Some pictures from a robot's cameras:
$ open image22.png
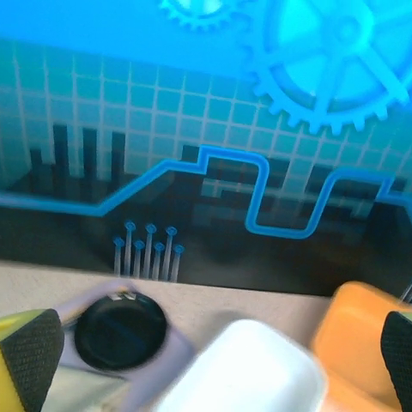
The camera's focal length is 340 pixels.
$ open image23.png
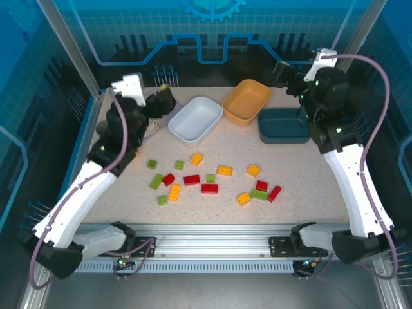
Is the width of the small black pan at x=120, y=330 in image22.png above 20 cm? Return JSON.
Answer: {"estimate": false}
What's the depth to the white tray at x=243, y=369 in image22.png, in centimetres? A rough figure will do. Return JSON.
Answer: {"estimate_cm": 53}
